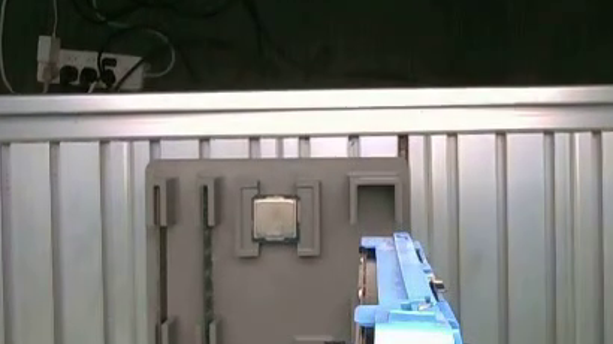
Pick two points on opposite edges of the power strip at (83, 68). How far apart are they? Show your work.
True size ~ 22.8 cm
Edges: (38, 58), (143, 82)
Size in the image = sqrt((143 - 38)**2 + (82 - 58)**2) = 108 px
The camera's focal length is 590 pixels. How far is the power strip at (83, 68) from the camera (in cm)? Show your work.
Distance = focal length * true size / size in the image = 590 * 22.8 / 108 = 124.6 cm
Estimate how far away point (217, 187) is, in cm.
45.4
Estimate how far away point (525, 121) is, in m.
0.483
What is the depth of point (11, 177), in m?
0.468
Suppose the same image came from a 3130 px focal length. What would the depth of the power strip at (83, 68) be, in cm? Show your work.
Distance = focal length * true size / size in the image = 3130 * 22.8 / 108 = 660.8 cm
